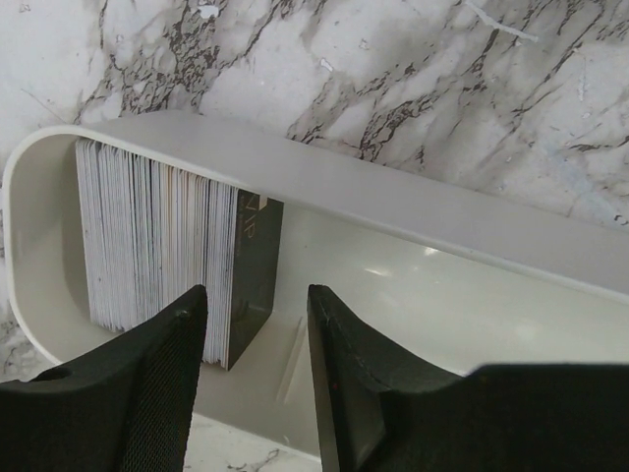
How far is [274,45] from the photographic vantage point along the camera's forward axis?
18.5cm

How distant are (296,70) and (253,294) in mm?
101

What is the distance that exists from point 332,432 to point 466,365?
0.154 m

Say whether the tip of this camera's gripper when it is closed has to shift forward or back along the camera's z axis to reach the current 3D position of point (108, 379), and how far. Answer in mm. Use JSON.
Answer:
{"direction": "back", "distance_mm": 82}

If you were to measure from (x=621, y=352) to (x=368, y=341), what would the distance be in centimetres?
18.2

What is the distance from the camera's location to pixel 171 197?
154mm

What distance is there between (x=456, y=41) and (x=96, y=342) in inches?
7.78

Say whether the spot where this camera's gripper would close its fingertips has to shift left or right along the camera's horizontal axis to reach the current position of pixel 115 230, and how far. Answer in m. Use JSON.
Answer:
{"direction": "left", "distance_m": 0.059}

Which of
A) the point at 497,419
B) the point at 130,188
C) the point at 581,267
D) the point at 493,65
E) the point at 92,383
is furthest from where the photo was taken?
the point at 493,65

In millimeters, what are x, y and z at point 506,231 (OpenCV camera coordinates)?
(63, -1, 147)

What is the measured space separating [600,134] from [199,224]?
16.3cm

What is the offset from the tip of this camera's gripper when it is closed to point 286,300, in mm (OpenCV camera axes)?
(5, 14, 80)

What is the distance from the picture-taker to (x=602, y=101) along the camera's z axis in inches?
6.93

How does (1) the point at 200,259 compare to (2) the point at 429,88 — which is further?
(2) the point at 429,88

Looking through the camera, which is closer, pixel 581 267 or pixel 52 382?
pixel 52 382

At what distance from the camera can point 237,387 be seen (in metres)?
0.179

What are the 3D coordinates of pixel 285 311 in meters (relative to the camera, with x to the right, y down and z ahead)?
(-0.016, 0.041, 0.230)

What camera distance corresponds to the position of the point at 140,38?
0.627 ft

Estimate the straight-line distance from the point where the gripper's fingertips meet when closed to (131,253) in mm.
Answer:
59

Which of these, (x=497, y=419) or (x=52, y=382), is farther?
(x=52, y=382)

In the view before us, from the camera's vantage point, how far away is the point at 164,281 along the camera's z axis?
0.555 feet

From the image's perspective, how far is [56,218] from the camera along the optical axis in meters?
0.164

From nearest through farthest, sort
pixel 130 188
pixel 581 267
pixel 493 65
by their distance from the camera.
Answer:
pixel 581 267
pixel 130 188
pixel 493 65

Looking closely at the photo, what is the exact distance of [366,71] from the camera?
0.602ft

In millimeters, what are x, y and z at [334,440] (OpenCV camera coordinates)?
(4, 45, 93)

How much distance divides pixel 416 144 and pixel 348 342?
123 mm

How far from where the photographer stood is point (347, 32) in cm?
17.9
